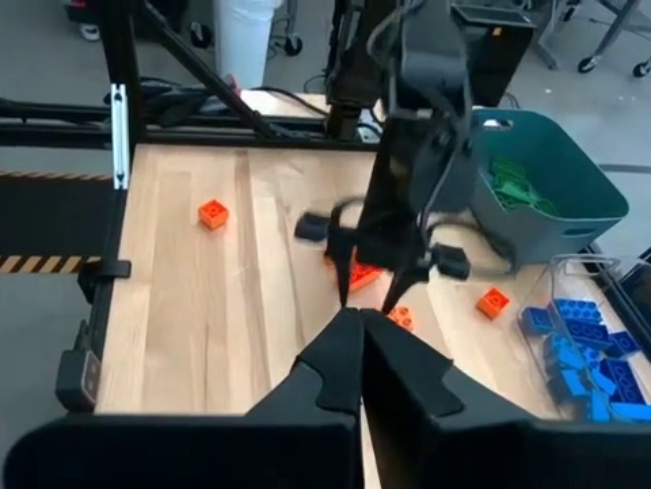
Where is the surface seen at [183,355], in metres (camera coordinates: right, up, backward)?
(-0.163, -0.127, -0.502)

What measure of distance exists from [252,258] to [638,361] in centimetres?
55.4

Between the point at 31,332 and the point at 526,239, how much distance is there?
1.416m

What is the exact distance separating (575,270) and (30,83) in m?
2.416

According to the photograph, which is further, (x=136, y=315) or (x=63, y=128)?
(x=63, y=128)

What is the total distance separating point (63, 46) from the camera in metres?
2.326

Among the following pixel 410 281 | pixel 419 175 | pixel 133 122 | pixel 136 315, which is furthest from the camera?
pixel 133 122

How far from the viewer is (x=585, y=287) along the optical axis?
0.689 meters

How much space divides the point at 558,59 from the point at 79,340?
389.3 centimetres

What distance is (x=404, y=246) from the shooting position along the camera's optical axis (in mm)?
397

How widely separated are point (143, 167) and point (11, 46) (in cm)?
224.9

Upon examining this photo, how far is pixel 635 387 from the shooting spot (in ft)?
1.786

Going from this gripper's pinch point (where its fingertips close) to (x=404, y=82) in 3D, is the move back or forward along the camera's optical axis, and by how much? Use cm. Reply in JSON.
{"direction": "forward", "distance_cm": 26.4}

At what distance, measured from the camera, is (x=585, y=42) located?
3.707 meters

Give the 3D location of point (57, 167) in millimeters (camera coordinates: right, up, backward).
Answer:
(-1111, 318, -1805)

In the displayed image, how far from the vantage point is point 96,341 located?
1.615ft

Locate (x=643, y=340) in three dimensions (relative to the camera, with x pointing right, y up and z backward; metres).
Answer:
(0.454, -0.137, -0.625)

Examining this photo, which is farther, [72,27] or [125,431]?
[72,27]

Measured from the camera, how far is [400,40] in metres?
0.384

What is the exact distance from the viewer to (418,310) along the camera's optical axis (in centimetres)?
60.3

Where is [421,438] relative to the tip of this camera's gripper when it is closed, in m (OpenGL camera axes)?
(0.004, -0.008, 0.047)

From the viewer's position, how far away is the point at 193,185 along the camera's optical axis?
2.239 ft

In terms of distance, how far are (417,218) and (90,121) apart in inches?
23.54

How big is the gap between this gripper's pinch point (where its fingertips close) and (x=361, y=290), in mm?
502

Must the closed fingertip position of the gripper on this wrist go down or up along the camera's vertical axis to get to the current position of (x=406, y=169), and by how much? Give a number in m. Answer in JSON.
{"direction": "up", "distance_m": 0.081}

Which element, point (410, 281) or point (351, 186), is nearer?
point (410, 281)

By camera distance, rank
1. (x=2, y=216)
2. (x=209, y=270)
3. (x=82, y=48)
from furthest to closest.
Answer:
1. (x=82, y=48)
2. (x=2, y=216)
3. (x=209, y=270)
